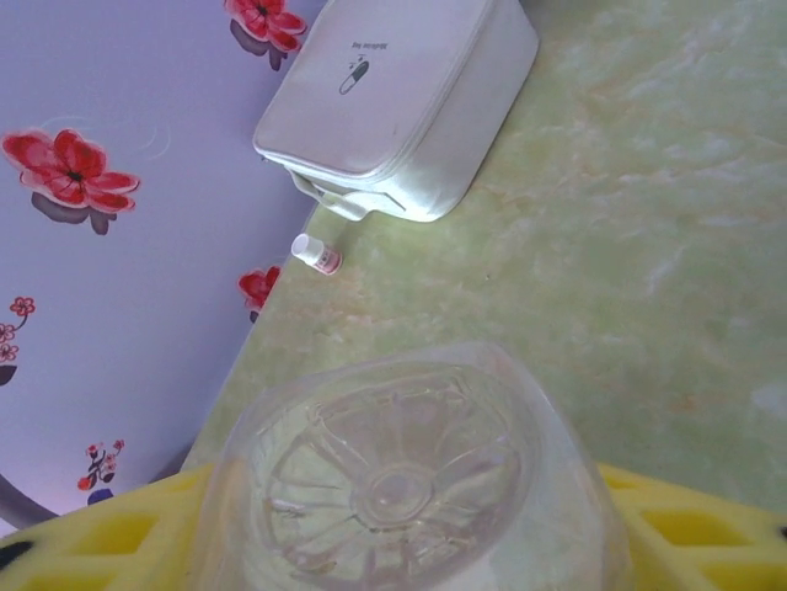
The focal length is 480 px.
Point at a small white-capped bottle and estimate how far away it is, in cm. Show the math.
Location: (317, 255)
Edge pixels: (294, 241), (339, 267)
Size in the image = sqrt((339 - 294)**2 + (267 - 241)**2) = 52 px
True size ~ 5.5 cm
Depth = focal length * true size / size in the image = 480 * 5.5 / 52 = 50.8 cm
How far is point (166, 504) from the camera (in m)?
0.074
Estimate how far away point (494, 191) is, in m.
0.431
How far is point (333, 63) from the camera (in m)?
0.501
